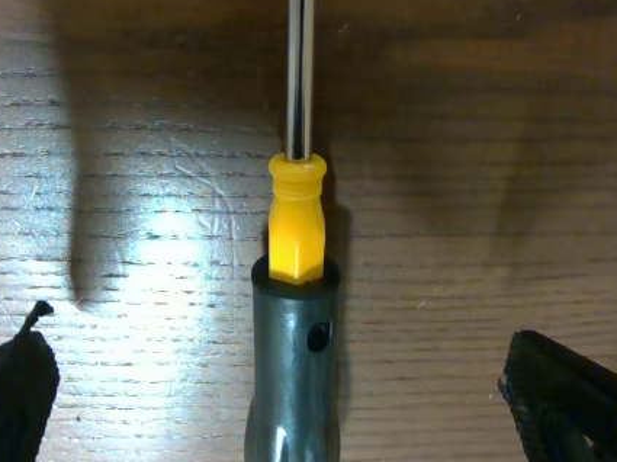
wrist view, how much up or down to line the jaws with the screwdriver at pixel (291, 432)?
Answer:
Down 0.7 inches.
